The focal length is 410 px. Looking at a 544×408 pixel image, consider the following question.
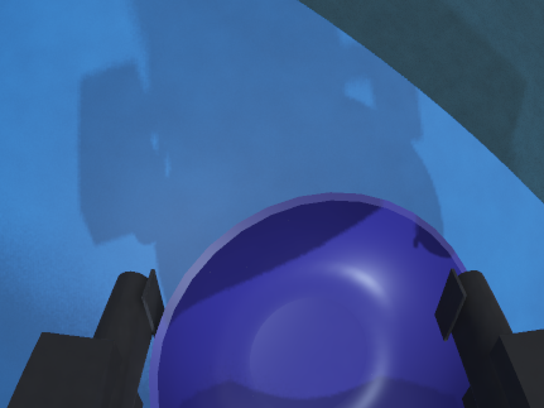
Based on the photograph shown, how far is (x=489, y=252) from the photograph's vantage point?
0.212 metres

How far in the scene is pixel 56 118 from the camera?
16.3 cm

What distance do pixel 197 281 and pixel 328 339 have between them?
0.244 ft

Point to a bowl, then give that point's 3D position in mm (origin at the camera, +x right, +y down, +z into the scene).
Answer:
(309,349), at (17, 65, 175)

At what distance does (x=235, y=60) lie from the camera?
188 mm

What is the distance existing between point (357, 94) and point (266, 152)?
0.194 feet

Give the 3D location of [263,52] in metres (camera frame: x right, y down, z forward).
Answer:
(-0.004, -0.075, 0.192)

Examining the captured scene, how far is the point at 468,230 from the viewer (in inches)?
8.26

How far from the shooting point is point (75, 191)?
162 millimetres

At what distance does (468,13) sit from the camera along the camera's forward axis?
1190 mm

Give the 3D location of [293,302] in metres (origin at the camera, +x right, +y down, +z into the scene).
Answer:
(0.009, 0.043, 0.176)

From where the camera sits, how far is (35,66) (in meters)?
0.163

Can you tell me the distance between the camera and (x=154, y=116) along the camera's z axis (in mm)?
175
